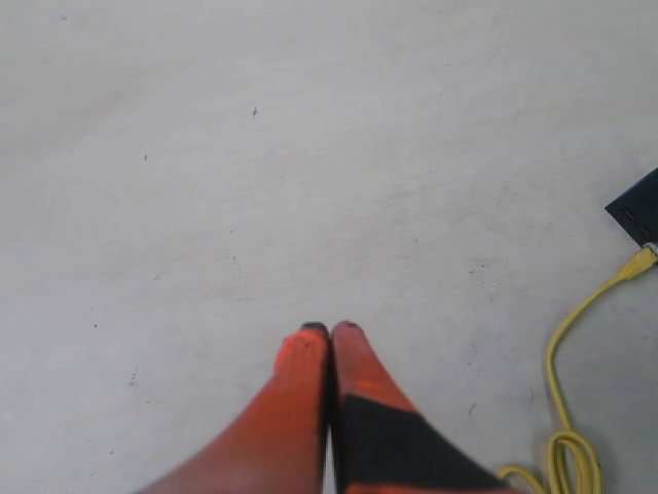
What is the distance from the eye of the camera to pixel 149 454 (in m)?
0.294

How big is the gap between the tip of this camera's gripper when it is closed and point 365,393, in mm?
35

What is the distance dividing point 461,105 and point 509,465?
0.823ft

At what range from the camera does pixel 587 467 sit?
292 millimetres

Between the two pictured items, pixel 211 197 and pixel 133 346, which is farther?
pixel 211 197

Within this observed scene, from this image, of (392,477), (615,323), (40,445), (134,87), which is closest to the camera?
(392,477)

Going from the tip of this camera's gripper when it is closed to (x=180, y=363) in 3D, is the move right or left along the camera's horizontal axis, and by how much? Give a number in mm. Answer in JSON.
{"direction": "left", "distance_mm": 92}

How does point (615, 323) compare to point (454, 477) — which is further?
point (615, 323)

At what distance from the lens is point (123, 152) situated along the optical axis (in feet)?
1.173

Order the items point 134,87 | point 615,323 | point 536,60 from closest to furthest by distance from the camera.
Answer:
point 615,323 < point 134,87 < point 536,60

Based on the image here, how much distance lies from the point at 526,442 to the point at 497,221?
14.3cm

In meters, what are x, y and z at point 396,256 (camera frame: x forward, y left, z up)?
(0.346, -0.047, -0.022)

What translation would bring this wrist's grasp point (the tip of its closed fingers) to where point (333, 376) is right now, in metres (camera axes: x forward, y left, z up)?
(-0.020, 0.000, 0.002)

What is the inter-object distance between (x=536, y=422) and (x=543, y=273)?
0.318 feet

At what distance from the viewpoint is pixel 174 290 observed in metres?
0.327

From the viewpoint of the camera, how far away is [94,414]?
29.9 centimetres

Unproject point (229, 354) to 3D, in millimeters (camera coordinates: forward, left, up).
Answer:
(316, 61, -81)

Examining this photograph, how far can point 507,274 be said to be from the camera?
34.7cm

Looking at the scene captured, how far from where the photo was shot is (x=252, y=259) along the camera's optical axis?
1.107 feet

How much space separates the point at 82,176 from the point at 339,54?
0.691ft

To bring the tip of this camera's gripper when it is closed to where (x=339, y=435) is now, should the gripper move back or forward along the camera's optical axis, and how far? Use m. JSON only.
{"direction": "back", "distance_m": 0.028}

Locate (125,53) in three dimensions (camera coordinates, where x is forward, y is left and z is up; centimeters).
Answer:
(38.6, 15.2, 12.9)

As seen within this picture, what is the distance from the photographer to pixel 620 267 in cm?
35.5

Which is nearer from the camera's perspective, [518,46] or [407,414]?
[407,414]

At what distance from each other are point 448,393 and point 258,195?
7.10 inches

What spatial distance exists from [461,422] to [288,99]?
0.828ft

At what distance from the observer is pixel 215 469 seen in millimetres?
62
